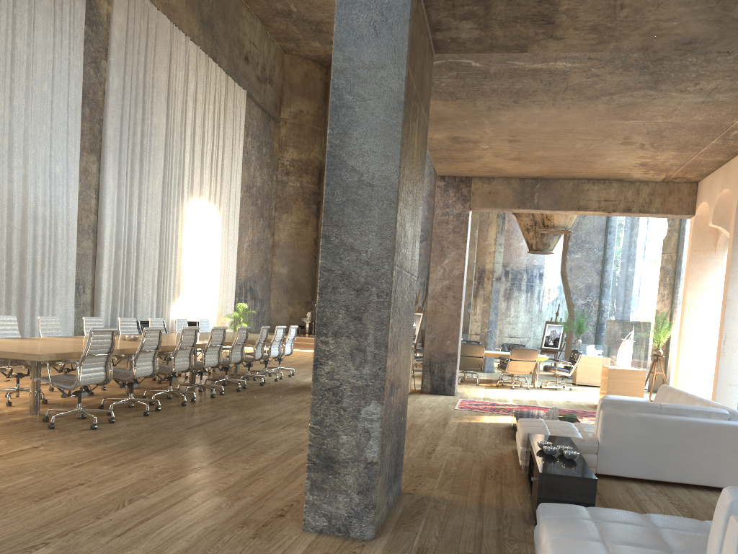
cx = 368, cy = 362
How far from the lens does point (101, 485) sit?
14.7ft

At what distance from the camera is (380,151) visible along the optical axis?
3628 mm

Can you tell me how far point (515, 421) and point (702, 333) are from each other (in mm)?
4792

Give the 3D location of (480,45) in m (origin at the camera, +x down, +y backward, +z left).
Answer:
(-2.22, -4.43, -0.78)

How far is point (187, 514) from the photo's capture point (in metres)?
4.00

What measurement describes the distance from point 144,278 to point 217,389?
7828mm

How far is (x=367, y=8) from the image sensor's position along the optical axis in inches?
141

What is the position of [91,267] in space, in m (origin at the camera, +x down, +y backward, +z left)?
(-2.19, -14.56, 6.39)

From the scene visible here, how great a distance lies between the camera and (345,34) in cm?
363

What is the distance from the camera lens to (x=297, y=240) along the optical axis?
26410 millimetres

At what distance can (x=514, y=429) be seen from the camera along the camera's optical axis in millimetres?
7954

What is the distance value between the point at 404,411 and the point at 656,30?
9.83 ft

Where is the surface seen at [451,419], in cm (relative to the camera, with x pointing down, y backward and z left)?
(77, -861, -112)

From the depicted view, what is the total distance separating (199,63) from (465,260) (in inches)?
470

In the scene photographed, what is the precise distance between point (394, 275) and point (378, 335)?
1.20 ft

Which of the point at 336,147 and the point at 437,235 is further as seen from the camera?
the point at 437,235

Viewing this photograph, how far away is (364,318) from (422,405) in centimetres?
620

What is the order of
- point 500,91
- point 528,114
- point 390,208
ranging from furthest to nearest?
point 528,114 > point 500,91 > point 390,208

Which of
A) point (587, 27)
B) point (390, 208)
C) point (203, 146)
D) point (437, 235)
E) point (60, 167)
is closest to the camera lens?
point (390, 208)

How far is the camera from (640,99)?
22.5ft

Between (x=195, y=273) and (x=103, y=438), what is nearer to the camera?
(x=103, y=438)

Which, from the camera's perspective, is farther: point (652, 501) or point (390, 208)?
point (652, 501)

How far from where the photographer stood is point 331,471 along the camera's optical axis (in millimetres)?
3801
